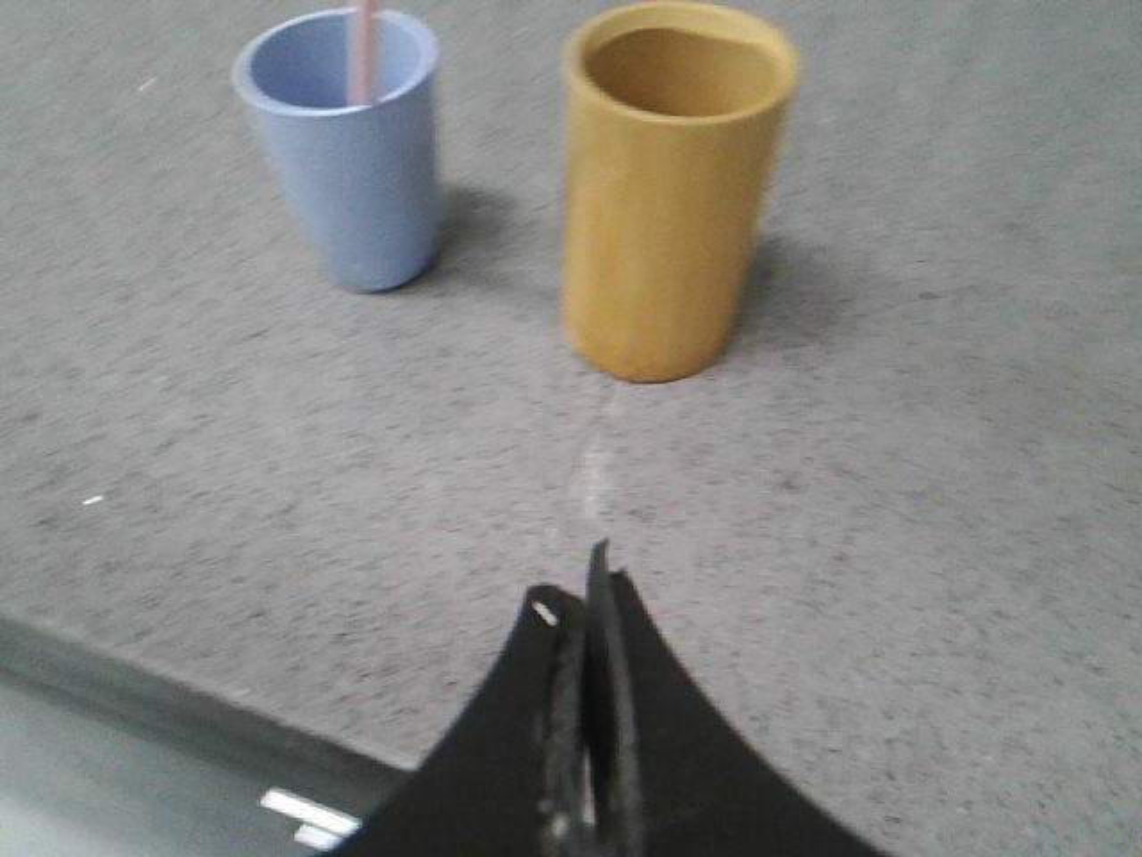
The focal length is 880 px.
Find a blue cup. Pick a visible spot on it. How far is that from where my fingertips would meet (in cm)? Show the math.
Where the fingertips would meet: pixel (587, 649), depth ≈ 11.7 cm
Blue cup: pixel (354, 165), depth ≈ 35.5 cm
Forward = object depth − fingertip depth = 35.5 − 11.7 = 23.8 cm
Right of the fingertips ≈ -8.8 cm
Down from the fingertips ≈ -12.9 cm
Total distance = √(forward² + right² + down²) = √(23.8² + (-8.8)² + (-12.9)²) = 28.5 cm
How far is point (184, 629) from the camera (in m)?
0.32
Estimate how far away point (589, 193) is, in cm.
32.6
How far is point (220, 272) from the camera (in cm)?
43.7
